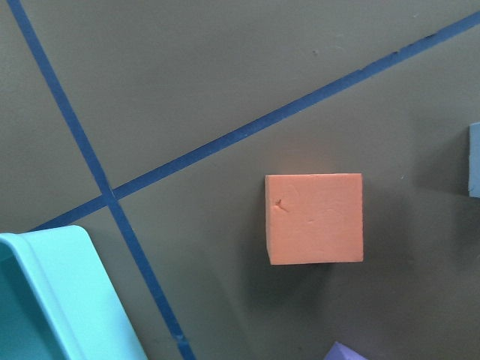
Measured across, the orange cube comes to 0.064 m.
